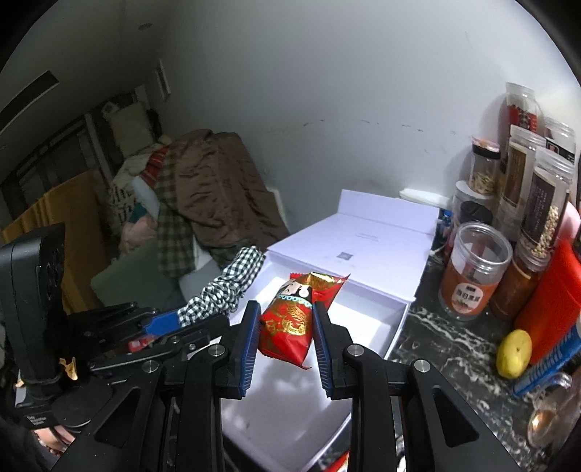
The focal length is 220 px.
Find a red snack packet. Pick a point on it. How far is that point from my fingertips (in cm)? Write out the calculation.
Where the fingertips would meet: at (288, 309), depth ≈ 12.9 cm
Red snack packet: at (287, 320), depth ≈ 10.9 cm
Ahead = object depth - fingertip depth = 10.9 - 12.9 = -2.0 cm
Right of the fingertips ≈ -0.1 cm
Down from the fingertips ≈ 0.0 cm
Straight-line distance = √(ahead² + right² + down²) = √((-2.0)² + (-0.1)² + 0.0²) = 2.0 cm
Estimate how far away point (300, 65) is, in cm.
45.4
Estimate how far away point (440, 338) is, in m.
0.222
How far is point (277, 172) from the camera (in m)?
0.832
